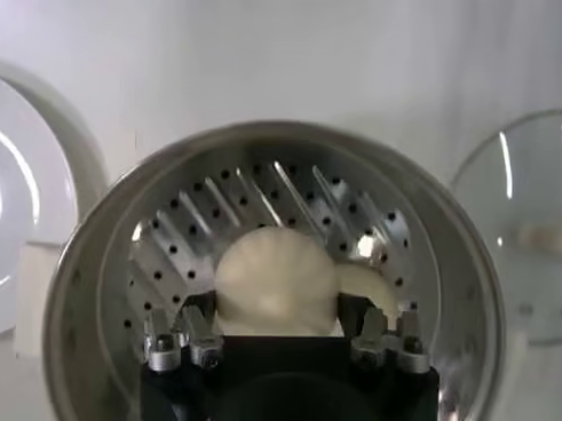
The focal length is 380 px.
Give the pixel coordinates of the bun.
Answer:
(275, 280)

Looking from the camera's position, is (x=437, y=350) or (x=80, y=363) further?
(x=437, y=350)

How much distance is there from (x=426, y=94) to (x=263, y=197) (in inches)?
10.38

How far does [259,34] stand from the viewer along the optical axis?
41.4cm

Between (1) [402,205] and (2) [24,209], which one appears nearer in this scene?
(1) [402,205]

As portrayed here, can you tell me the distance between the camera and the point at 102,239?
266 mm

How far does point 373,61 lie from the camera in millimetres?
430

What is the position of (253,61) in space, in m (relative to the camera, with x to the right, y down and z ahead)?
(-0.031, -0.167, 0.417)

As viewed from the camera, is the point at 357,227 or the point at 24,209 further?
the point at 24,209

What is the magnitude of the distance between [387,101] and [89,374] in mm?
400

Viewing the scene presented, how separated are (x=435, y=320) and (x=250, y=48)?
0.331m

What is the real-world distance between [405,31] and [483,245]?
0.294 metres

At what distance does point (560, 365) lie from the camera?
0.511 m

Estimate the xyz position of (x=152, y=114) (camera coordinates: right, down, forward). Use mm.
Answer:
(-145, -108, 415)

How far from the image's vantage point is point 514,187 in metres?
0.465

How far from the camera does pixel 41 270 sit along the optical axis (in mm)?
239

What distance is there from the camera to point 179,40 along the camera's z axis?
1.332ft

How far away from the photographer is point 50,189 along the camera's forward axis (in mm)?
401
